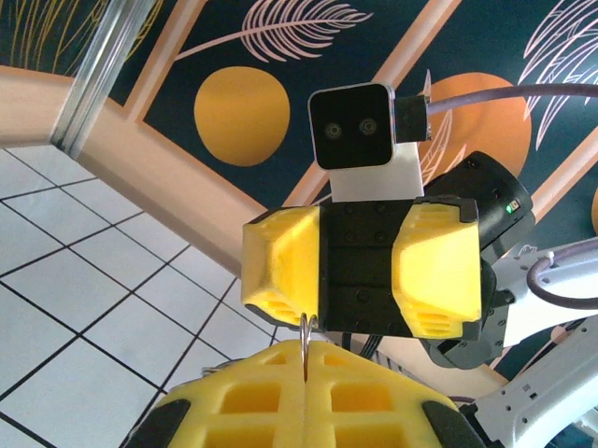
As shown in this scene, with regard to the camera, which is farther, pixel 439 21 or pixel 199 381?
pixel 439 21

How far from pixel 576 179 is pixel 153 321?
71.9cm

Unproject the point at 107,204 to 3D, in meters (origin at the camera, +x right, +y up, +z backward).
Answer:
(-0.307, 0.035, -0.597)

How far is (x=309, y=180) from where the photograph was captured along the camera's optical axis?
692 millimetres

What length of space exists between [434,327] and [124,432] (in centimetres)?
31.3

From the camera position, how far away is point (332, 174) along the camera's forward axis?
0.673ft

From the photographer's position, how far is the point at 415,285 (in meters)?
0.110

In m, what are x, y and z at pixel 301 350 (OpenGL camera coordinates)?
(0.001, -0.028, -0.084)

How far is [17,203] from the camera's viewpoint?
1.550 feet

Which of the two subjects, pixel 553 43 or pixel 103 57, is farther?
pixel 103 57

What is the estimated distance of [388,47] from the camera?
61.4cm

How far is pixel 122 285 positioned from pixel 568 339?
0.524 m

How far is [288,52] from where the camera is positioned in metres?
0.634

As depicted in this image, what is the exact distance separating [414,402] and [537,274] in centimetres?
29.7

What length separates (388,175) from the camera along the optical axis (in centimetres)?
19.4

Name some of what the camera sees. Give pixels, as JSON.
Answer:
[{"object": "keyring", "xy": [307, 328]}]

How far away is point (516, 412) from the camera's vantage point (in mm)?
391
